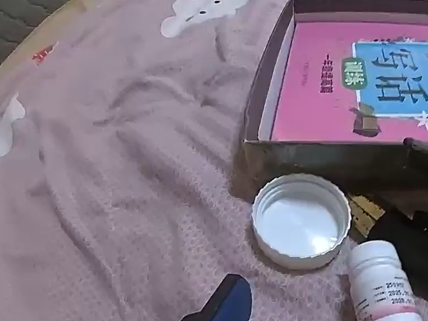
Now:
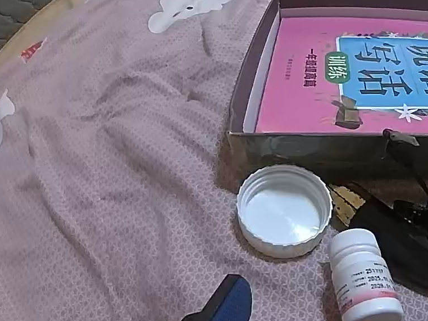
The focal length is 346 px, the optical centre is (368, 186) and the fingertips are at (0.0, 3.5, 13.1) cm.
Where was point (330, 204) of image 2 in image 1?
[349, 214]
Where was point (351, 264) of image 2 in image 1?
[371, 278]
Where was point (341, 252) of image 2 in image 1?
[361, 264]
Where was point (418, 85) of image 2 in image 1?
out of view
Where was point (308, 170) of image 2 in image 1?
[326, 179]
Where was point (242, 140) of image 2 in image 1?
[258, 148]
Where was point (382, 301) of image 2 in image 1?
[403, 316]
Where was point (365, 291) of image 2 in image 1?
[385, 306]
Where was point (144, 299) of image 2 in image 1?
[156, 310]
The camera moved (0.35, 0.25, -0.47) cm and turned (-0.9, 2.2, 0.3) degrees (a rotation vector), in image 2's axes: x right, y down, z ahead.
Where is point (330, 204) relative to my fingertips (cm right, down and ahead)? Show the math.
Same point in image 1: (349, 214)
Lens distortion: small
Without the rotation = (349, 214) rotated by (0.9, -2.2, -0.3) degrees = (336, 209)
Disparity in x = 336 − 330 = 6 px, too small to triangulate
Estimated depth ≈ 18.3 cm
Right of the camera = (x − centre x) × depth / focal length = (330 − 368) × 18.3 / 346 = -2.0 cm
Down from the camera = (y − centre y) × depth / focal length = (204 − 186) × 18.3 / 346 = 1.0 cm
From the fingertips = (right, down, depth) − fingertips = (-2.0, 1.0, 18.3) − (0.0, 3.5, 13.1) = (-2.0, -2.5, 5.2) cm
Between the fingers? no
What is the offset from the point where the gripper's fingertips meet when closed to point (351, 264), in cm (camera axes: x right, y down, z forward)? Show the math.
Same point in image 1: (371, 278)
Lens distortion: small
Without the rotation = (371, 278) rotated by (0.9, -2.2, -0.3) degrees = (358, 272)
Disparity in y = 272 − 264 = 8 px, too small to triangulate
Estimated depth ≈ 15.3 cm
Right of the camera = (x − centre x) × depth / focal length = (351 − 368) × 15.3 / 346 = -0.8 cm
Down from the camera = (y − centre y) × depth / focal length = (264 − 186) × 15.3 / 346 = 3.4 cm
From the fingertips = (right, down, depth) − fingertips = (-0.8, 3.4, 15.3) − (0.0, 3.5, 13.1) = (-0.8, -0.1, 2.2) cm
Between the fingers? no
